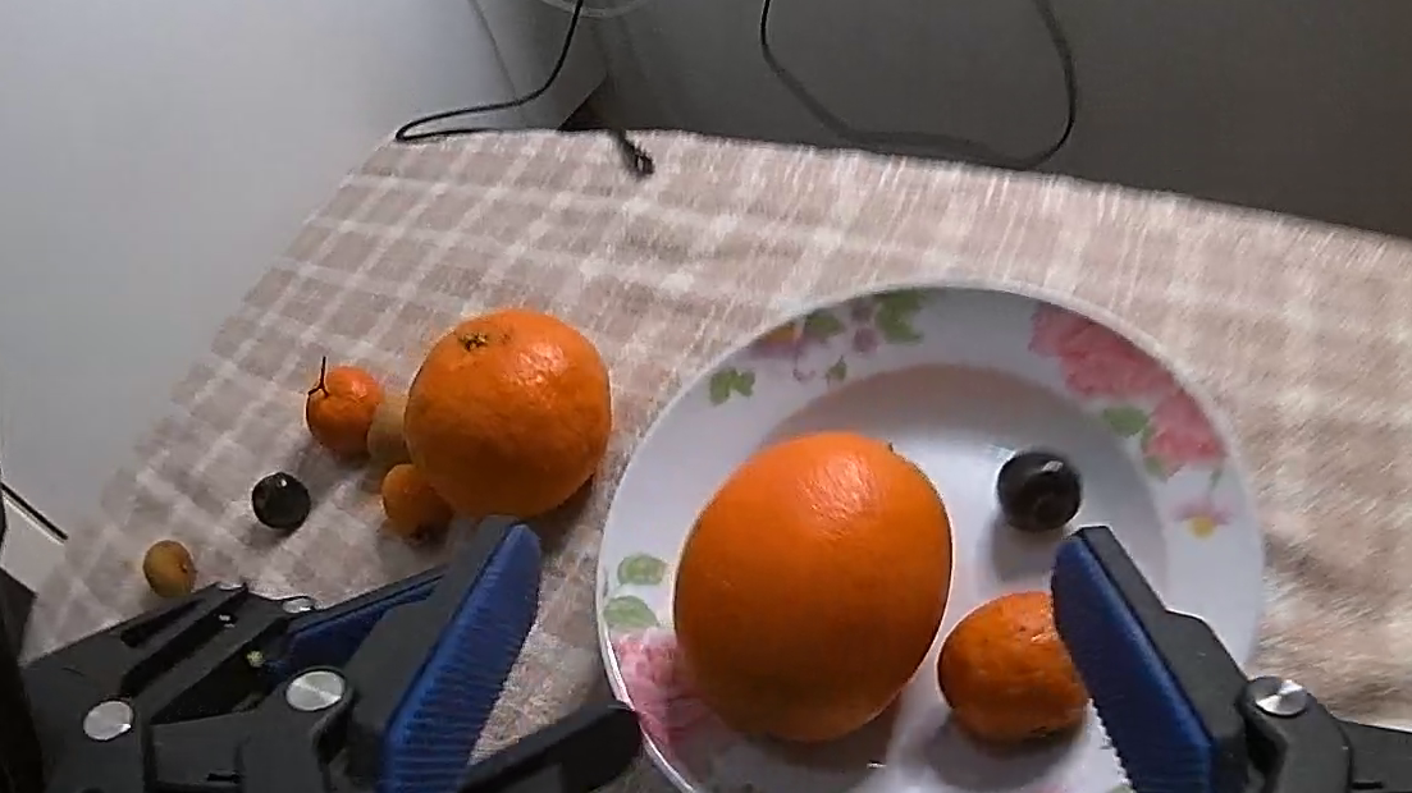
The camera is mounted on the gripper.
What's the minimum gripper opening that fits around the large orange? Use a full sentence.
From the image, the width of the large orange is estimated at 62 mm.
Compute the depth of the floral plate in camera coordinates. Use a full sentence.
The floral plate appears at a camera distance of 197 mm.
depth from camera for the small mandarin
Use a full sentence.
In this image, the depth of the small mandarin is roughly 160 mm.
Of the dark plum and the large orange, which is a longer way from the camera? Use a full sentence.
Of the dark plum and the large orange, the more distant from the viewpoint is the dark plum.
